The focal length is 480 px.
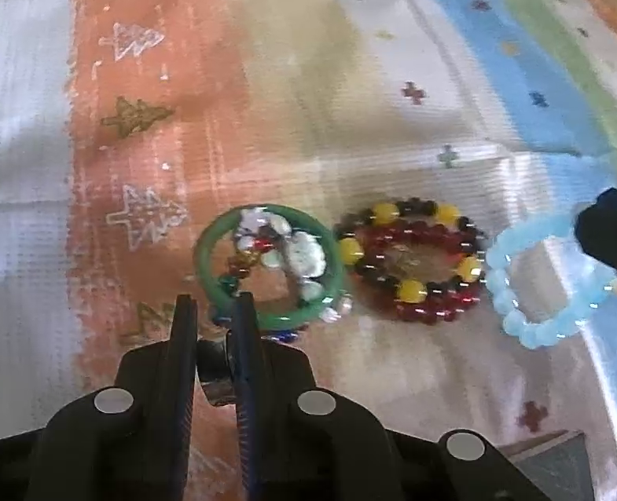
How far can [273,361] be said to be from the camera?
0.10 meters

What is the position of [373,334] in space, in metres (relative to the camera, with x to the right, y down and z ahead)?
(0.034, 0.043, 0.246)

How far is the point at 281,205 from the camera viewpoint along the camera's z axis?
25.6cm

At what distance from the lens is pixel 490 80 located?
35.7 centimetres

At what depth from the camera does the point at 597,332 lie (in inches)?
11.21

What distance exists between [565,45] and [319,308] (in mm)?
426

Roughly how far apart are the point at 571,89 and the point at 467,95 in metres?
0.15

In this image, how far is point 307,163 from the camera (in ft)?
0.90

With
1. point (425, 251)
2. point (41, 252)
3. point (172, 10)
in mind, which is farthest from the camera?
point (172, 10)

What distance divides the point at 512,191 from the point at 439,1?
0.21m

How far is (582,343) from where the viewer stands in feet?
0.88

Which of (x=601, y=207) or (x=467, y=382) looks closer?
(x=601, y=207)

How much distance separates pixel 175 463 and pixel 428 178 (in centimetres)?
25.6

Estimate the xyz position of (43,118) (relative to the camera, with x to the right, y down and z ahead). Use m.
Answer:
(-0.150, -0.074, 0.238)

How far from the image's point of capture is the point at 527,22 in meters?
0.43

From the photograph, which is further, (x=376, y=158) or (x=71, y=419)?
(x=376, y=158)

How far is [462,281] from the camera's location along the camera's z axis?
25.6 cm

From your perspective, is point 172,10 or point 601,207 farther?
point 172,10

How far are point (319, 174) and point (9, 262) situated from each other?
17.4 cm

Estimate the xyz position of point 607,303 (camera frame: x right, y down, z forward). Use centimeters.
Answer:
(21.6, 4.3, 29.8)

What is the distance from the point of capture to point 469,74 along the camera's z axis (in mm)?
351

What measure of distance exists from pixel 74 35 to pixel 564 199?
363 mm

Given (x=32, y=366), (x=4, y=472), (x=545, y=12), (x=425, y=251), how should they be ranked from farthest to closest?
(x=545, y=12)
(x=425, y=251)
(x=32, y=366)
(x=4, y=472)
